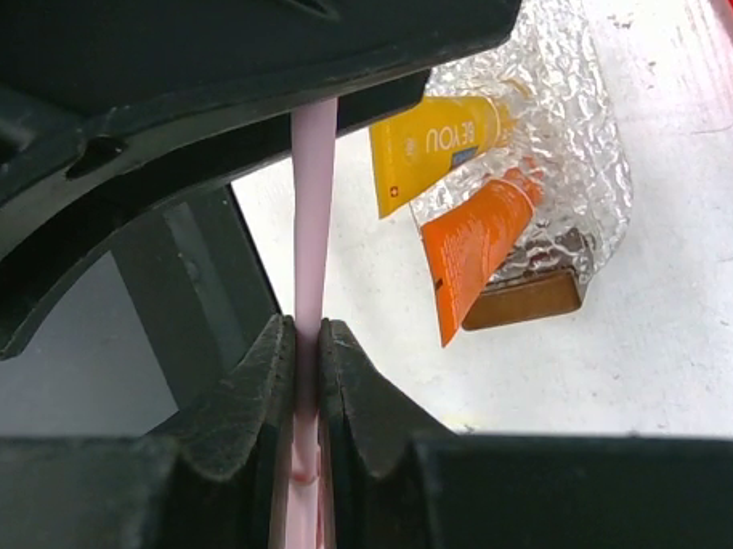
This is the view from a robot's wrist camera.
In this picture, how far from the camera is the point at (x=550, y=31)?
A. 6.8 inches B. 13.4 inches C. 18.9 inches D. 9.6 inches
B.

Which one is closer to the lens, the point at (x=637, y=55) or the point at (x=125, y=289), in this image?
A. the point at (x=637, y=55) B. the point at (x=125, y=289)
A.

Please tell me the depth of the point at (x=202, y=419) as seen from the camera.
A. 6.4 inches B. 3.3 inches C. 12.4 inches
B.

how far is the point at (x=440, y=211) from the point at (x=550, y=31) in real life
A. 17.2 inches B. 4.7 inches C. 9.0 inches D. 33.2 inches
B.

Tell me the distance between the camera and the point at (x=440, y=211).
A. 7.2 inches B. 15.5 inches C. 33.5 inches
B.

